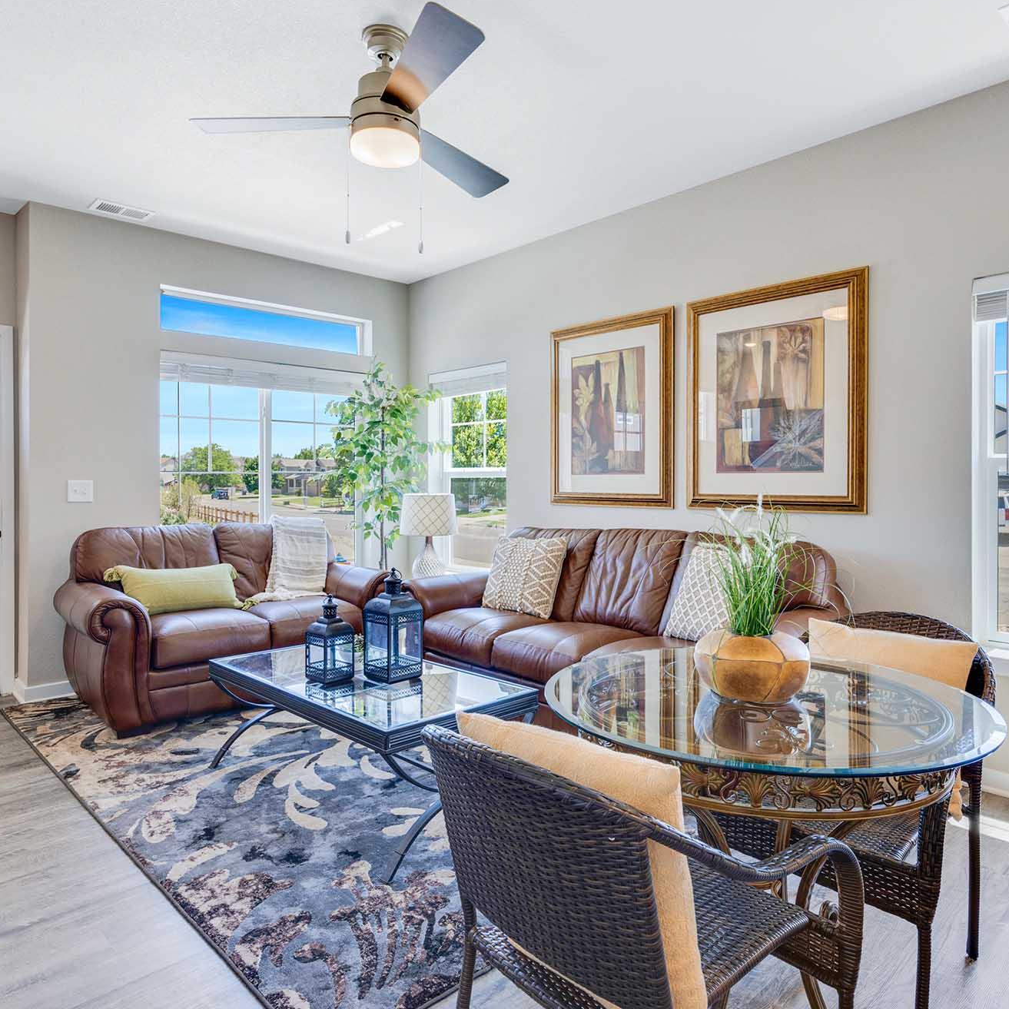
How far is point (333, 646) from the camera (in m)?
2.979
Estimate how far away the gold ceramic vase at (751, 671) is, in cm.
169.8
